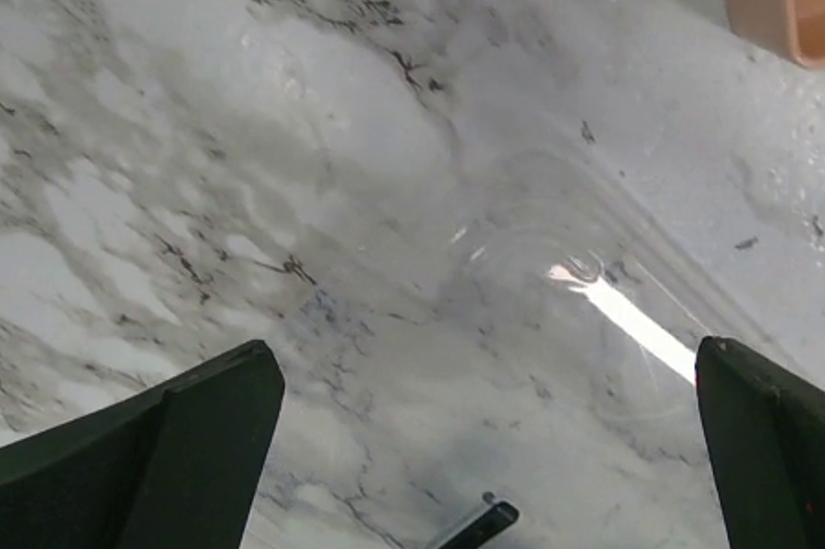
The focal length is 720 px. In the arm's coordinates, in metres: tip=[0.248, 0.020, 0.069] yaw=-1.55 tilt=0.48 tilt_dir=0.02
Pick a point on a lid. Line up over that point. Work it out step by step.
Lid: pixel (471, 327)
Spot straight below the gripper: (493, 252)
Offset right in the image ≈ -0.006 m
Offset up in the image ≈ -0.024 m
Image right, in the arm's axes = (cos(yaw), sin(yaw)) = (cos(-1.55), sin(-1.55)) = (0.021, -1.000)
Image up, in the arm's axes = (-sin(yaw), cos(yaw)) = (1.000, 0.021)
Move = offset right · image right + offset up · image up = -0.006 · (0.021, -1.000) + (-0.024) · (1.000, 0.021) = (-0.024, 0.005) m
Goal = tip + move = (0.248, 0.020) + (-0.024, 0.005) = (0.224, 0.025) m
Distance to move = √((-0.024)² + 0.005²) = 0.025 m
Lined up to begin with (within 0.02 m)? 0.025 ≥ 0.02, so no
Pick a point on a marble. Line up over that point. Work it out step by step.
Marble: pixel (230, 43)
Spot straight below the gripper: (493, 252)
Offset right in the image ≈ -0.064 m
Offset up in the image ≈ 0.057 m
Image right, in the arm's axes = (cos(yaw), sin(yaw)) = (cos(-1.55), sin(-1.55)) = (0.021, -1.000)
Image up, in the arm's axes = (-sin(yaw), cos(yaw)) = (1.000, 0.021)
Move = offset right · image right + offset up · image up = -0.064 · (0.021, -1.000) + 0.057 · (1.000, 0.021) = (0.056, 0.065) m
Goal = tip + move = (0.248, 0.020) + (0.056, 0.065) = (0.304, 0.085) m
Distance to move = √(0.056² + 0.065²) = 0.086 m
Lined up to begin with (within 0.02 m)? 0.086 ≥ 0.02, so no
